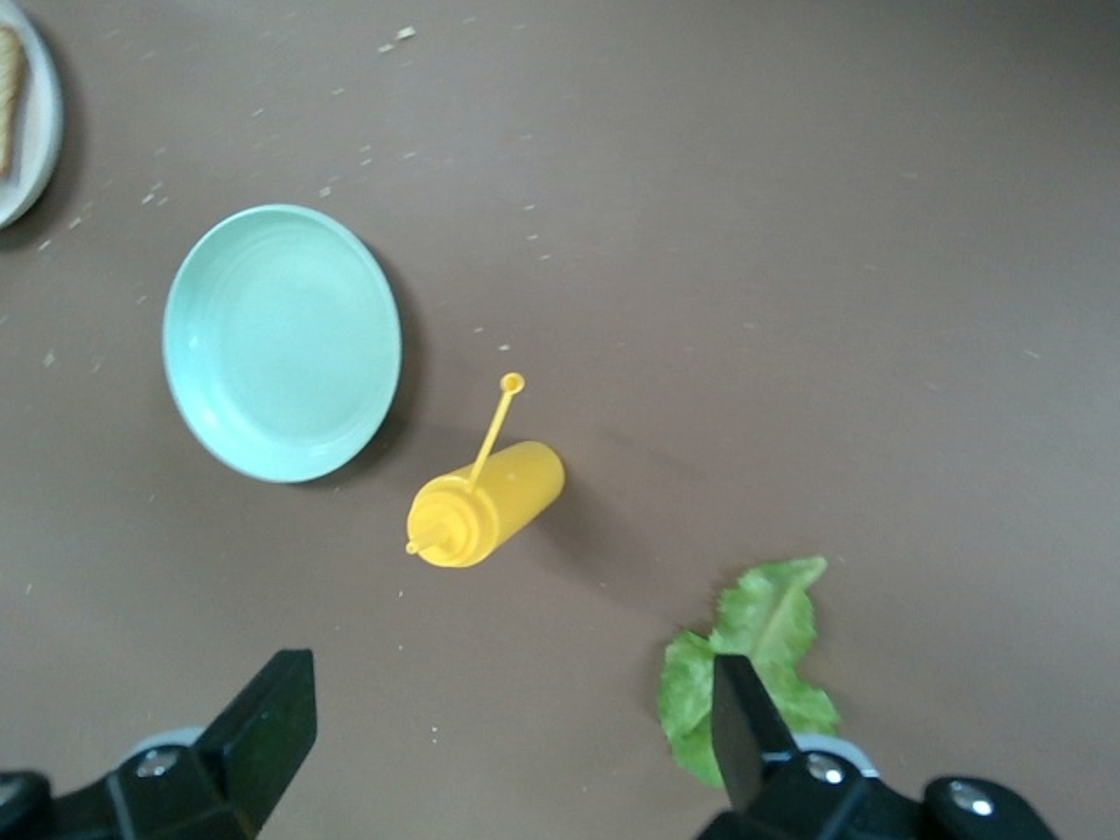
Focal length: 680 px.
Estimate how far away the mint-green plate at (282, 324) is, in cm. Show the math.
Physical span ~ 19.6 cm
Edges: (281, 205), (281, 480)
Span in the image = 480 - 205 = 275 px
Depth = focal length * physical span / span in the image = 680 * 19.6 / 275 = 48.5 cm
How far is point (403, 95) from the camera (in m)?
0.468
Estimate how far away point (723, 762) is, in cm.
13.7
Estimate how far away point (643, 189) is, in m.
0.434
